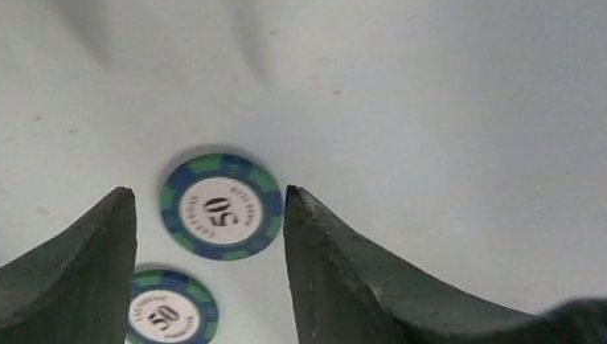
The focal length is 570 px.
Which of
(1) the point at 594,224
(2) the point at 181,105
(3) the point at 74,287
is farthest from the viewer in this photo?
(1) the point at 594,224

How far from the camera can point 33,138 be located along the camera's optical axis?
169 mm

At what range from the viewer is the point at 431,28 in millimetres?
157

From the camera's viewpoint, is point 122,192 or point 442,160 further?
point 442,160

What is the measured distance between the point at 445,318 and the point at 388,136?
0.349 feet

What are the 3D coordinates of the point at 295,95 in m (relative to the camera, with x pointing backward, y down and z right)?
(-0.165, -0.022, -0.003)

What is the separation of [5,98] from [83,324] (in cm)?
10.5

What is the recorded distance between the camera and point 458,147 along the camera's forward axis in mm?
177

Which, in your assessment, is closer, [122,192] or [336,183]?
[122,192]

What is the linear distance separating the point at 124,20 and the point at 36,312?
10.4 cm

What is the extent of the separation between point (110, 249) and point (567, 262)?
0.154 meters

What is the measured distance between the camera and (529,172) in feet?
0.597

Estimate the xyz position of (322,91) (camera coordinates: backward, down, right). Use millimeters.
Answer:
(-165, -23, 5)

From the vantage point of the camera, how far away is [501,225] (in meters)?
0.192

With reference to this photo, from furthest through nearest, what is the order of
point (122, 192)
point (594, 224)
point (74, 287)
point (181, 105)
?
point (594, 224) → point (181, 105) → point (122, 192) → point (74, 287)

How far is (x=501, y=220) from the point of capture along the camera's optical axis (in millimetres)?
191

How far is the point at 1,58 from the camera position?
0.155 meters

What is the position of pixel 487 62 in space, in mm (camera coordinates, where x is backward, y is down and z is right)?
(-163, -30, 49)

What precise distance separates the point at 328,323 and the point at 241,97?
0.085m

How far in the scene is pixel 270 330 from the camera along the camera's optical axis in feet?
0.701

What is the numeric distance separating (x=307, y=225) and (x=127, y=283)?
0.047 m

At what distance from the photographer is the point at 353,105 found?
16.8 centimetres
